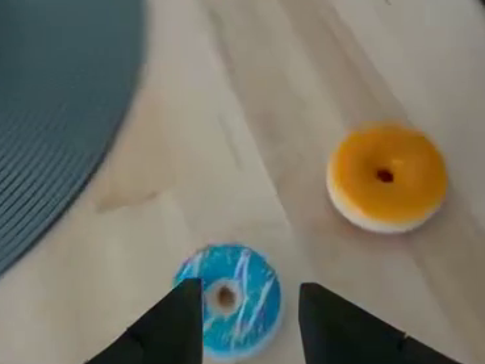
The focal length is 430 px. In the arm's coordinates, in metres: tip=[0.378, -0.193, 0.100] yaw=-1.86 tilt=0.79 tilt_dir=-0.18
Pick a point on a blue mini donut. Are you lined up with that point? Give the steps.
Blue mini donut: pixel (228, 300)
Where the gripper would land if lowered vertically: (263, 357)
Error right in the image ≈ -0.015 m
Error up in the image ≈ 0.024 m
Image right, in the arm's axes = (cos(yaw), sin(yaw)) = (cos(-1.86), sin(-1.86)) = (-0.285, -0.958)
Image up, in the arm's axes = (-sin(yaw), cos(yaw)) = (0.958, -0.285)
Move = error right * image right + error up * image up = -0.015 * (-0.285, -0.958) + 0.024 * (0.958, -0.285) = (0.027, 0.008) m
Target = tip + move = (0.378, -0.193) + (0.027, 0.008) = (0.405, -0.185) m
Length of the move = sqrt(0.027^2 + 0.008^2) = 0.028 m
Lined up (within 0.02 m)? 0.028 >= 0.02, so no
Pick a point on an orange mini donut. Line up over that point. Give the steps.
Orange mini donut: pixel (388, 180)
Where the gripper would land if lowered vertically: (263, 357)
Error right in the image ≈ 0.065 m
Error up in the image ≈ 0.080 m
Image right, in the arm's axes = (cos(yaw), sin(yaw)) = (cos(-1.86), sin(-1.86)) = (-0.285, -0.958)
Image up, in the arm's axes = (-sin(yaw), cos(yaw)) = (0.958, -0.285)
Move = error right * image right + error up * image up = 0.065 * (-0.285, -0.958) + 0.080 * (0.958, -0.285) = (0.058, -0.085) m
Target = tip + move = (0.378, -0.193) + (0.058, -0.085) = (0.436, -0.278) m
Length of the move = sqrt(0.058^2 + (-0.085)^2) = 0.103 m
Lined up before moving (within 0.02 m)? 0.103 >= 0.02, so no
